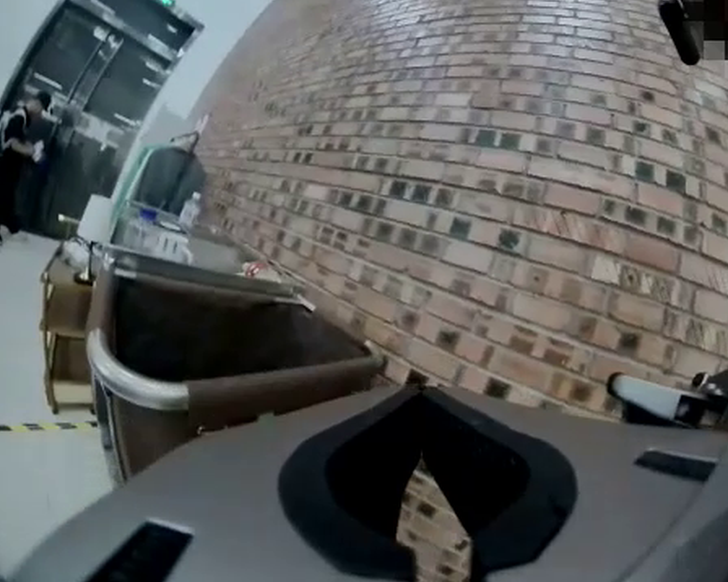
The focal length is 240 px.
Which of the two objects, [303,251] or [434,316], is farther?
[303,251]

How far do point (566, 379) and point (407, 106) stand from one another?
819mm

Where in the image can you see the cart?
(148, 389)

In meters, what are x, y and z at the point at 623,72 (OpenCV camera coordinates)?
(0.614, -0.543, 0.242)

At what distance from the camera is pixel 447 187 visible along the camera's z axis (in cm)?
52.0

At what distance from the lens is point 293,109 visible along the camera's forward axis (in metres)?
0.97

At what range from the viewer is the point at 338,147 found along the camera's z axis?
74.9 cm

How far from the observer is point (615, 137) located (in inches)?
11.30

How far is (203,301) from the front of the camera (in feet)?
1.46

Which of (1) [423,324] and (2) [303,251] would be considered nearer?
(1) [423,324]

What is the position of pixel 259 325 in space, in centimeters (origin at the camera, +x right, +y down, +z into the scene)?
(-22.9, 7.8, 54.1)

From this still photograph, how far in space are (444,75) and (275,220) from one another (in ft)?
2.48

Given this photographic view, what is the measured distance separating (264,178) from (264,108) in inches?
22.44

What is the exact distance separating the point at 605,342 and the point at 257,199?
1.23m

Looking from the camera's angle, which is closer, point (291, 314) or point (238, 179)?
point (291, 314)

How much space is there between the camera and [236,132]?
131.9 cm

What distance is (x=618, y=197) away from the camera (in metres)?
0.30

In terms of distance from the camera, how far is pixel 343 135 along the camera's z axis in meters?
0.74
